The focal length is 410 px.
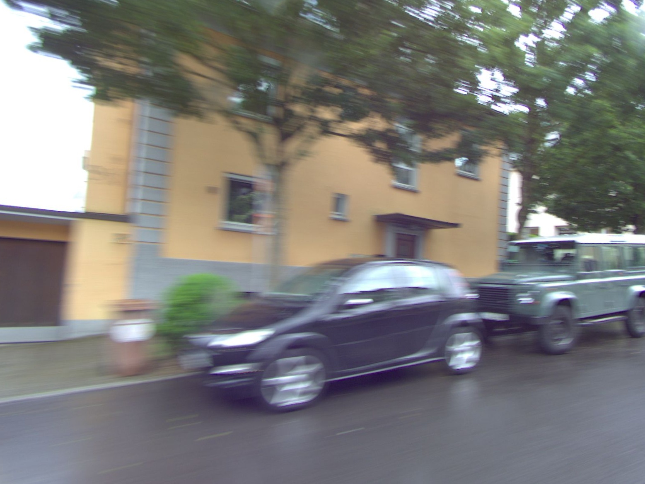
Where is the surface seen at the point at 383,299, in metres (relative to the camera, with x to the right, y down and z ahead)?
(0.77, 0.69, 5.10)

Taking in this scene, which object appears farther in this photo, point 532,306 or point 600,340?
point 600,340

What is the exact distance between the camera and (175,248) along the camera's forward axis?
9.44 meters

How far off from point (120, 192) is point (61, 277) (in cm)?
220

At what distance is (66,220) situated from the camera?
29.4ft

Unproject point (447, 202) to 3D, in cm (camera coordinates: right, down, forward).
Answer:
(433, -133, 1402)

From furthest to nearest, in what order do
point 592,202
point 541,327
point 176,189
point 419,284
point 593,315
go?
point 592,202
point 176,189
point 593,315
point 541,327
point 419,284

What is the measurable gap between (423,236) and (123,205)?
8.86m

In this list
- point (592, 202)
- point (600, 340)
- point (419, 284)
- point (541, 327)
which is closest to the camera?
point (419, 284)

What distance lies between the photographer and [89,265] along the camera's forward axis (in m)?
8.56

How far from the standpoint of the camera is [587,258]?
6.85m

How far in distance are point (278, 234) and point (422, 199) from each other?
7.57m

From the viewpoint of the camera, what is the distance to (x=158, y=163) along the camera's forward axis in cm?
924

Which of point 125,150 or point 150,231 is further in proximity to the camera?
point 125,150

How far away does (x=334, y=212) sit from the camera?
11782 mm

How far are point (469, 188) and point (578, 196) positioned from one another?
399cm

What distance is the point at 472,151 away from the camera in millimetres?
9267

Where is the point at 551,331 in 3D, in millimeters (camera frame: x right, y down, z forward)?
(3666, 1369, 6386)

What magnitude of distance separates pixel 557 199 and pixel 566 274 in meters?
8.69

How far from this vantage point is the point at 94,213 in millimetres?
8579

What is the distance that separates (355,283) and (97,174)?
6.92 metres

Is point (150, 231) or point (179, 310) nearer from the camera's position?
point (179, 310)

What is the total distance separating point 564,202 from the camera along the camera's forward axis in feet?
45.5
